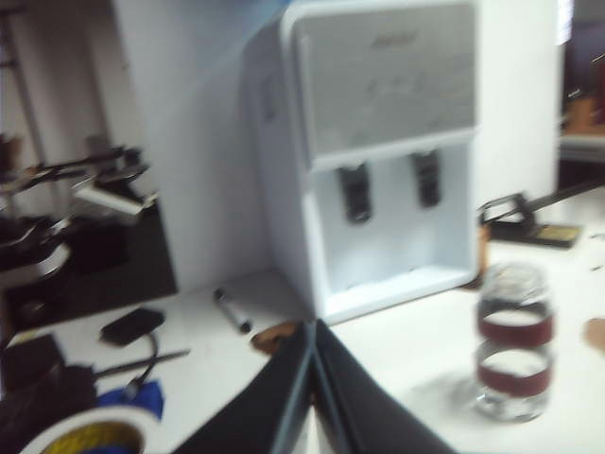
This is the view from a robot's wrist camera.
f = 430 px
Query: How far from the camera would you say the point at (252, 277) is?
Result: Close to 30 inches.
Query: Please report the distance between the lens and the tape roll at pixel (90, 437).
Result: I'd estimate 15 inches.
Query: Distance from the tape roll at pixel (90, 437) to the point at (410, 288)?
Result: Estimated: 16 inches.
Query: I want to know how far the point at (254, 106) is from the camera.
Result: That's 26 inches.
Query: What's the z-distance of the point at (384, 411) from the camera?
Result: 3 inches or so.
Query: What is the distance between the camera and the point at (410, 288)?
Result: 24 inches or so.
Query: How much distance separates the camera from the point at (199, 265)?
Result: I'd estimate 30 inches.
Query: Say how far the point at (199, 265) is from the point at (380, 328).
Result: Best guess: 14 inches.
